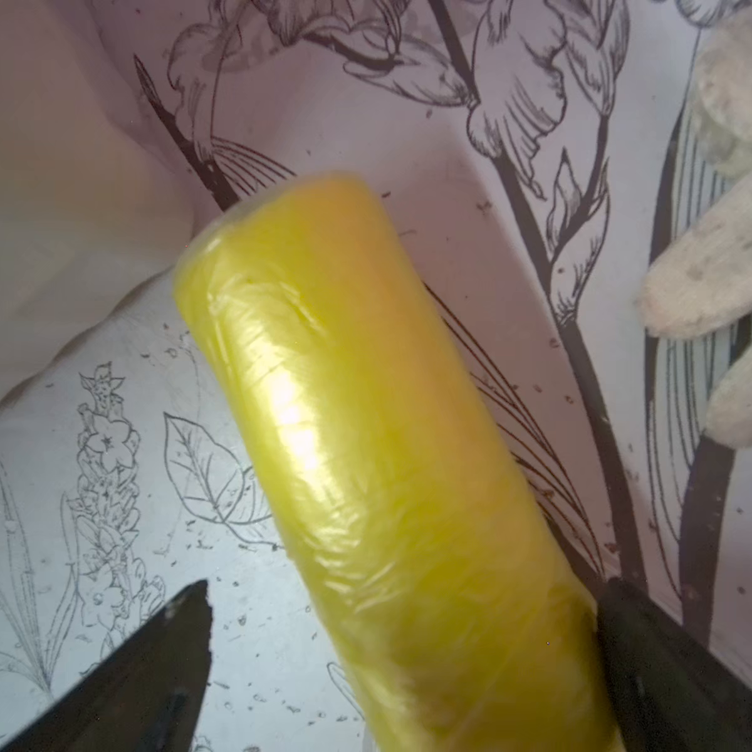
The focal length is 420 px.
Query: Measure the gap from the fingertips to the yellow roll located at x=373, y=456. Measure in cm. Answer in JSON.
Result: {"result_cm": 4}
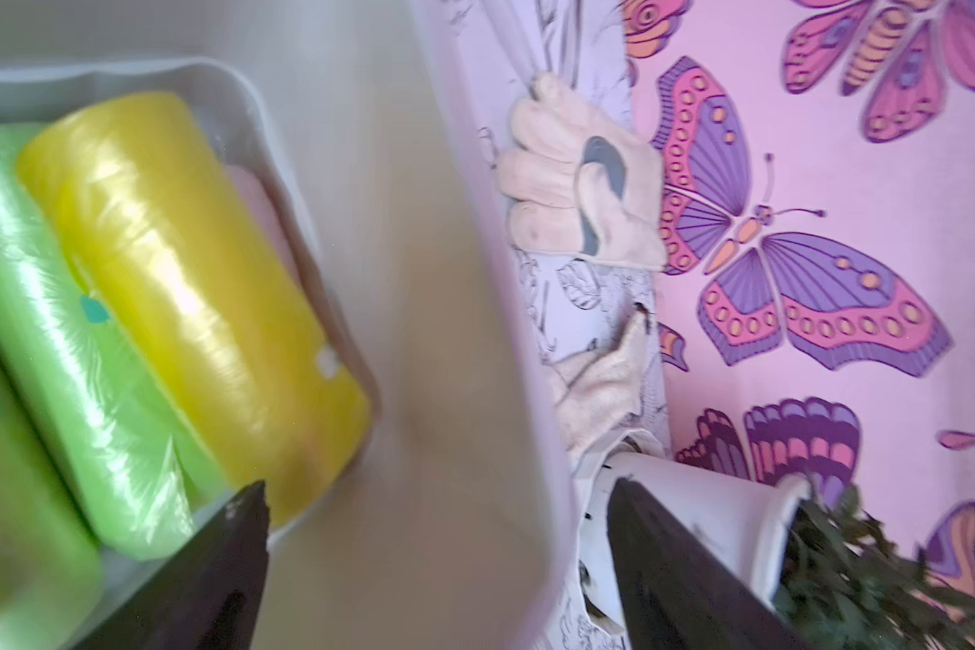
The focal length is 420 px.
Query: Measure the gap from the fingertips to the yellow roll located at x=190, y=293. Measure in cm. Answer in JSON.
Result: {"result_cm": 9}
